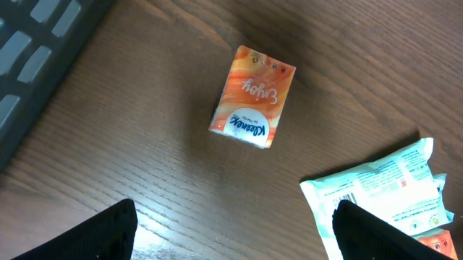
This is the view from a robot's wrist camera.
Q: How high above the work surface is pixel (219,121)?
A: Around 2.5 cm.
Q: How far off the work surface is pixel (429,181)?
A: Around 2.7 cm.
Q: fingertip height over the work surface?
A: Around 11.9 cm.
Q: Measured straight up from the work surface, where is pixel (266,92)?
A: Around 2.9 cm.
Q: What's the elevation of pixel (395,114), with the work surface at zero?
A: Around 0.0 cm.
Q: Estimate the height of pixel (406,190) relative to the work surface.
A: Around 2.6 cm.
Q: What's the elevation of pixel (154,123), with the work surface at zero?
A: Around 0.0 cm.
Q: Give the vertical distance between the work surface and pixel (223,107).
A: Around 2.5 cm.
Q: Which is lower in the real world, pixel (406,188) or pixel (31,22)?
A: Pixel (406,188).
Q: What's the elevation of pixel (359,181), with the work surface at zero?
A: Around 2.0 cm.
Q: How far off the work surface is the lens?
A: Around 21.5 cm.
